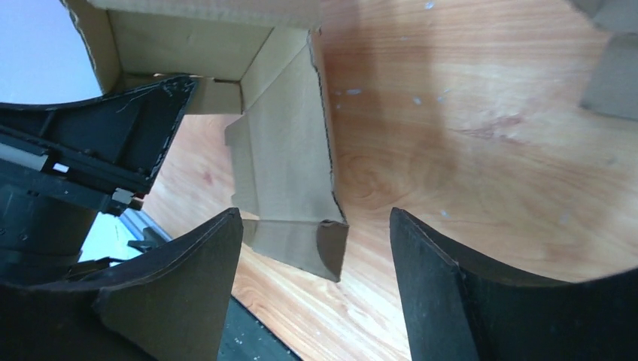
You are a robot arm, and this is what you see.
claw tip to the cardboard @ (242,43) distance: 110 mm.
